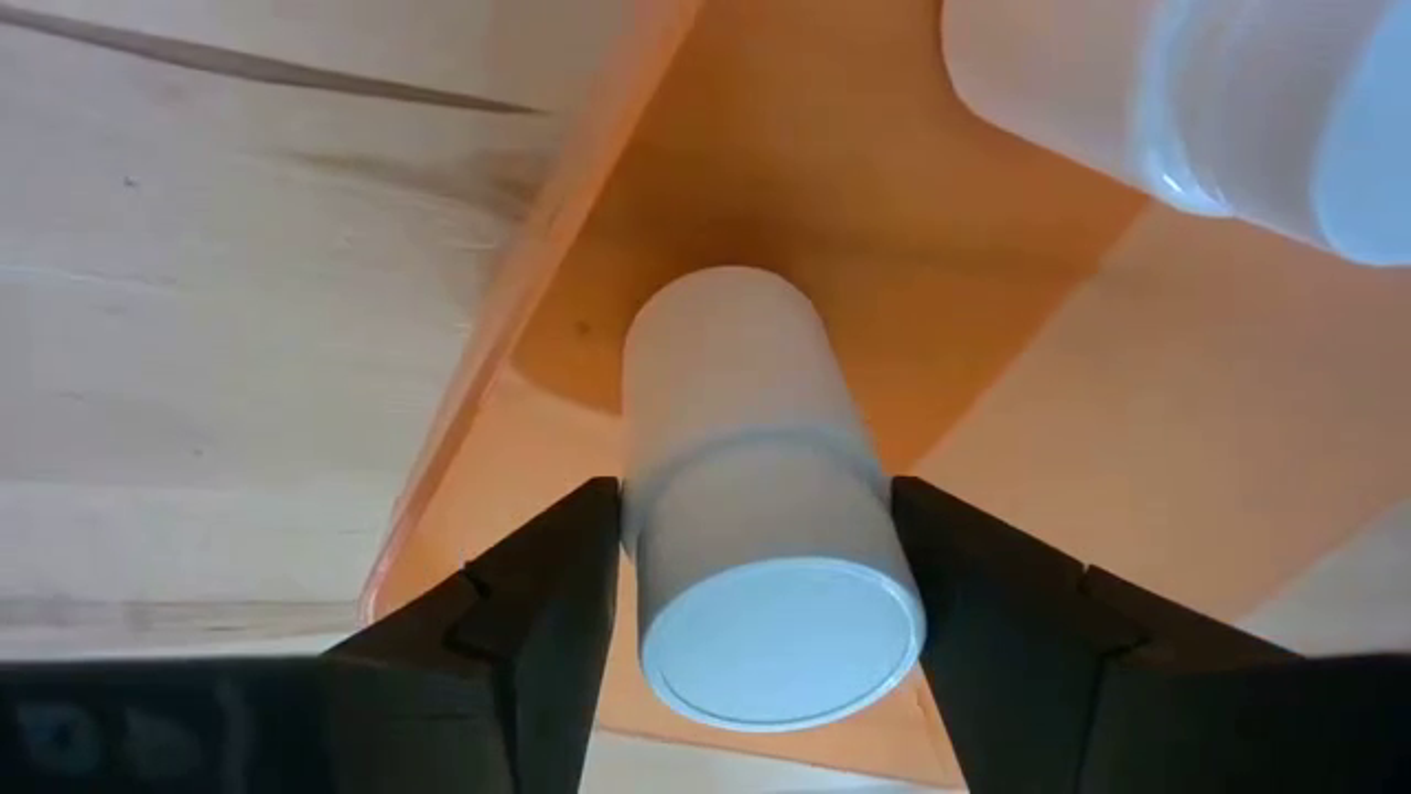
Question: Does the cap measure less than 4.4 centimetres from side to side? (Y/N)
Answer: Y

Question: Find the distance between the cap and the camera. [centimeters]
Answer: 8.6 centimetres

